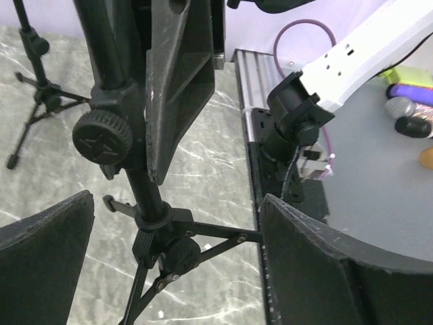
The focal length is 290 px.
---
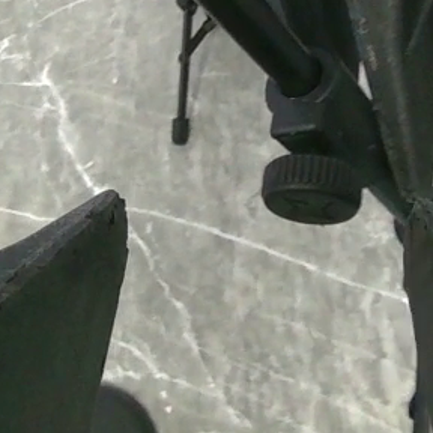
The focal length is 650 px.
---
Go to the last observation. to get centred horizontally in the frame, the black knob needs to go left.
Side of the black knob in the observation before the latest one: left.
